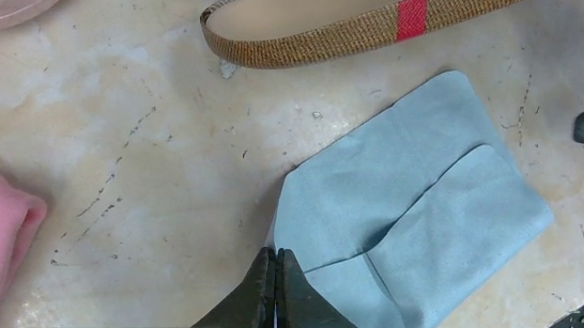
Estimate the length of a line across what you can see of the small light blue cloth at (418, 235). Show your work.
Actual span ≈ 8.3 cm
Edge pixels: (352, 132), (461, 301)
Span in the image = √((461 - 352)² + (301 - 132)²) = 201 px
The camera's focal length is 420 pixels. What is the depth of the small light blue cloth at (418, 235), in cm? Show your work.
Distance from the camera = focal length · actual span / span in the image = 420 · 8.3 / 201 = 17.3 cm
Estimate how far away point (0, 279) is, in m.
0.13
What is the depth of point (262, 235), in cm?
16.4
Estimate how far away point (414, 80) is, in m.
0.17
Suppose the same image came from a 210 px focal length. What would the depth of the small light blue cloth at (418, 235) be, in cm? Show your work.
Distance from the camera = focal length · actual span / span in the image = 210 · 8.3 / 201 = 8.7 cm
